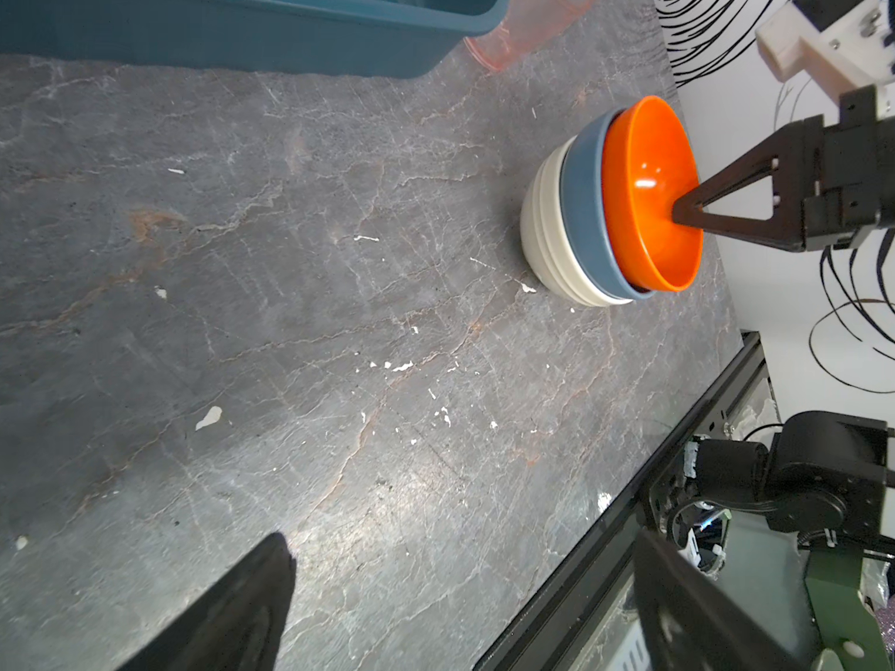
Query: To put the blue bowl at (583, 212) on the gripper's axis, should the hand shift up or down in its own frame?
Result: up
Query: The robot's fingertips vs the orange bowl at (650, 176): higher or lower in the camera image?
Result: Lower.
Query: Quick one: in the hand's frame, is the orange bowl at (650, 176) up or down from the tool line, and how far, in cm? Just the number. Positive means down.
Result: -5.1
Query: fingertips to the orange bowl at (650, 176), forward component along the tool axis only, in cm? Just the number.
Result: 23.5
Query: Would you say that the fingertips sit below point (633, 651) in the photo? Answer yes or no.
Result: No.
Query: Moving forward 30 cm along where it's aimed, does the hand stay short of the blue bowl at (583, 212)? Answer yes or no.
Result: No.
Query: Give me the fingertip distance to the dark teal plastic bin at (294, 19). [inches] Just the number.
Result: 7.5
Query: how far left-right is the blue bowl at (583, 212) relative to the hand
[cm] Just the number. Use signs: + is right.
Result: +7.3
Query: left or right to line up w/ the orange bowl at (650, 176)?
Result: right
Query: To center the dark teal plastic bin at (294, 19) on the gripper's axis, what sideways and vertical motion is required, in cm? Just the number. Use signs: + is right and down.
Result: (-6.6, -11.9)
